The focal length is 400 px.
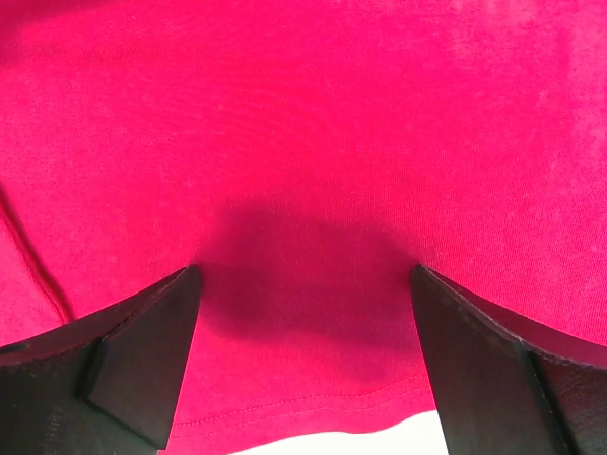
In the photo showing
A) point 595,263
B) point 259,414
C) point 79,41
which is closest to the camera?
point 79,41

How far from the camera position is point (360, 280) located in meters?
0.151

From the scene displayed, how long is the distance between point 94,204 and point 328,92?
0.289ft

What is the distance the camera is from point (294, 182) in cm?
13.6

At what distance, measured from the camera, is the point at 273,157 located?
5.20 inches

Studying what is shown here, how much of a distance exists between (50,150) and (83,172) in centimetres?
1.2

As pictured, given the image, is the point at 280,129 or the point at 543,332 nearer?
the point at 543,332

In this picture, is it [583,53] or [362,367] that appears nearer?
[583,53]

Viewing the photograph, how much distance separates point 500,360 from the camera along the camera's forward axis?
0.080m

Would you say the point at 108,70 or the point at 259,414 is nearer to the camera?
the point at 108,70

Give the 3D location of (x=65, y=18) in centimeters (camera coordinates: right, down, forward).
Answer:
(-6.9, -6.1, 11.6)

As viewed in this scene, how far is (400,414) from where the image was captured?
0.551ft

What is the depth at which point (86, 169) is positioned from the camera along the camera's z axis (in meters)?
0.133

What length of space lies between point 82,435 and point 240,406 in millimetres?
110

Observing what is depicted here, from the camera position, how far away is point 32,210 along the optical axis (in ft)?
0.459

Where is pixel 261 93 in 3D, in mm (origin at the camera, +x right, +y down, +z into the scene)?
(-13, -41, 124)

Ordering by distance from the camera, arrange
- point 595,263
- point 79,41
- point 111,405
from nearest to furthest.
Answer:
point 111,405 → point 79,41 → point 595,263

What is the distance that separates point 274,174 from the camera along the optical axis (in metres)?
0.134

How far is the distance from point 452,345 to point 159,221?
0.334ft

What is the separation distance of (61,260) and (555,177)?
7.01 inches

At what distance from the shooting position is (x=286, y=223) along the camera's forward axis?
0.467ft

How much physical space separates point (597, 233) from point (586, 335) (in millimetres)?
43

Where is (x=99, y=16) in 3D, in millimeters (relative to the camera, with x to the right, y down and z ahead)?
(-59, -61, 115)
